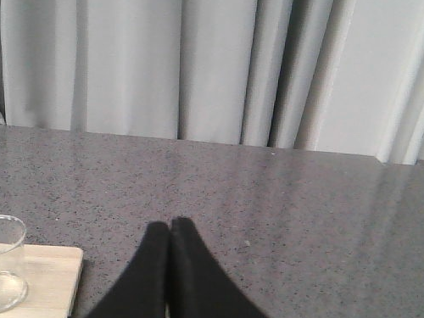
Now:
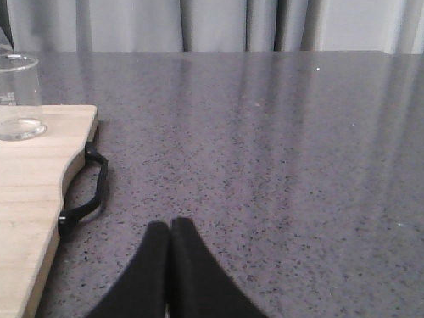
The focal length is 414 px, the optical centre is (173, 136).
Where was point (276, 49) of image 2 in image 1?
[269, 144]
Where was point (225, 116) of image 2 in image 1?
hidden
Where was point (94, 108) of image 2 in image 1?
[80, 252]
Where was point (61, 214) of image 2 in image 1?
out of view
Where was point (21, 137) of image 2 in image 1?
[1, 309]
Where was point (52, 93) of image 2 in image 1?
[39, 205]
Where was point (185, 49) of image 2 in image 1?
[180, 135]
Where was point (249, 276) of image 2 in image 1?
out of view
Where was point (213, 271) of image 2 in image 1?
on the gripper
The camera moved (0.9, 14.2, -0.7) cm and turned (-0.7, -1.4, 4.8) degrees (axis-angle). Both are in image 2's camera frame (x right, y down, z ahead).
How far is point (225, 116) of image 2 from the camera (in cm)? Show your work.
Match in image 1: hidden, so can't triangulate
Estimated depth ≈ 44.0 cm
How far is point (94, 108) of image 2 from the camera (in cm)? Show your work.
Match in image 1: (80, 252)
Lens distortion: small
Without the rotation = (80, 252) rotated by (0.7, 1.4, -4.8) degrees = (101, 253)
Shift in y = 253 - 108 = 145 px
Pixels from centre = 253 - 136 = 117 px
Depth = (focal length · move down - pixels from centre · move ahead) / shift = (414 · 14.2 - 117 · (-0.7)) / 145 = (5878.8 - (-81.9)) / 145 = 5960.7 / 145 = 41.1 cm
